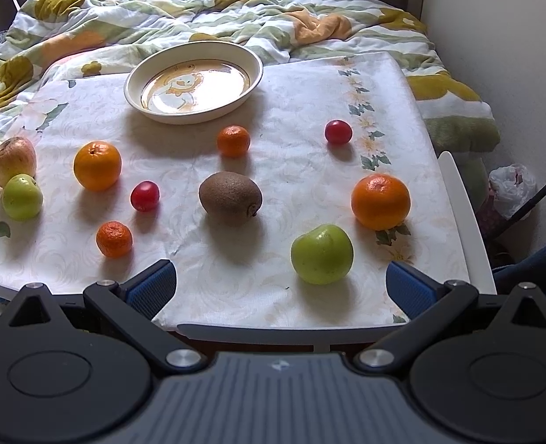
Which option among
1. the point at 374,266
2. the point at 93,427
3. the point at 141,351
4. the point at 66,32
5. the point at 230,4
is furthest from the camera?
the point at 230,4

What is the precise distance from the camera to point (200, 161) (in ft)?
1.175

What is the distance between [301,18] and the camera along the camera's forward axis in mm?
871

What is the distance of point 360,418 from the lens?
0.044 metres

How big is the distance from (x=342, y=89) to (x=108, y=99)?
0.350 metres

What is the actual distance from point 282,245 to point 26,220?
11.86 inches

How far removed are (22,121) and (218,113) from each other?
35.1cm

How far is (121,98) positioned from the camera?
1.404 ft

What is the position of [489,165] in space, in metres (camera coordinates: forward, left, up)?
(0.819, -0.645, 0.151)

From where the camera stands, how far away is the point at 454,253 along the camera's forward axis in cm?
28.5

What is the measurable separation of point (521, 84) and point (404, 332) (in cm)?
92.6

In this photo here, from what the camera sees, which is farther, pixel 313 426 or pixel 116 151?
pixel 116 151

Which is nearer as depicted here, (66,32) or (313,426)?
(313,426)

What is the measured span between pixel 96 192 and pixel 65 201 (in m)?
0.043

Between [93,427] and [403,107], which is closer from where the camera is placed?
[93,427]

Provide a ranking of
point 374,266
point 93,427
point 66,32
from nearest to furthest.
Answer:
1. point 93,427
2. point 374,266
3. point 66,32

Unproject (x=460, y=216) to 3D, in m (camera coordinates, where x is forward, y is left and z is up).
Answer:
(0.295, -0.189, 0.001)

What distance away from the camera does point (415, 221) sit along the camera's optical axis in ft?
1.026

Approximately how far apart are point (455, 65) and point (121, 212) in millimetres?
1172

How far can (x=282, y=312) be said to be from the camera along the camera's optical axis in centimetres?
26.8

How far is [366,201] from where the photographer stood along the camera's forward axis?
0.292 m

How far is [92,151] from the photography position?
12.04 inches

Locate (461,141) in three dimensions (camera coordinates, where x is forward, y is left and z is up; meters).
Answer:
(0.564, -0.375, 0.152)
